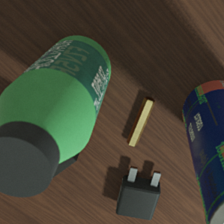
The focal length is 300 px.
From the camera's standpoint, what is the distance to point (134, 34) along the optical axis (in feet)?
0.73

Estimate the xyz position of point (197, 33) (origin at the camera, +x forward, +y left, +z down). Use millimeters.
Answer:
(218, -63, -58)

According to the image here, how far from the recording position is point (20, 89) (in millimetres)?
143

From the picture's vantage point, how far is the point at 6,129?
4.77 inches

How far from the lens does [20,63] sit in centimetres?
24.4

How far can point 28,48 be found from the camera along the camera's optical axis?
23.8cm

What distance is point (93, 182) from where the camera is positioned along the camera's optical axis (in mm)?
289

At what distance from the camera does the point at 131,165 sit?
0.904 ft

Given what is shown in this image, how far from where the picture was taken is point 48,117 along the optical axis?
13.4 cm

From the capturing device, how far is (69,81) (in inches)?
6.03
